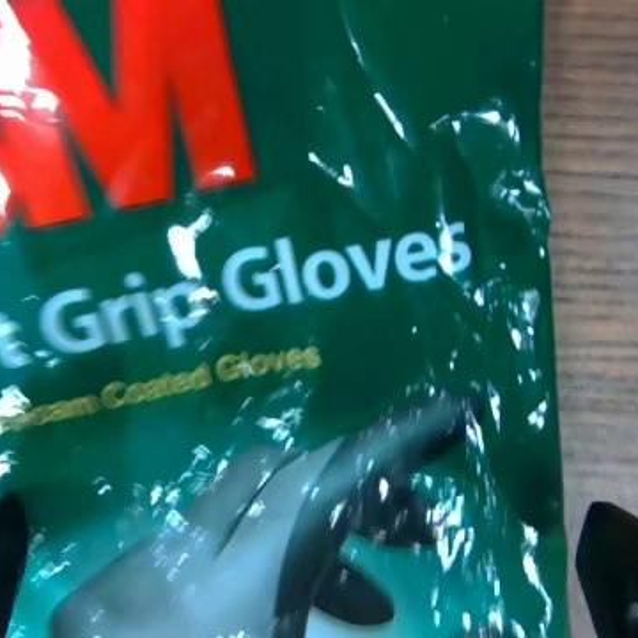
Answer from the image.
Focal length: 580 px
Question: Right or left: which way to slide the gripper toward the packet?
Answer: left

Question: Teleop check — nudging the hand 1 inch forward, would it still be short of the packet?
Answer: no

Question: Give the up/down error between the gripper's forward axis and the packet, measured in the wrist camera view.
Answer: 1.8 inches up

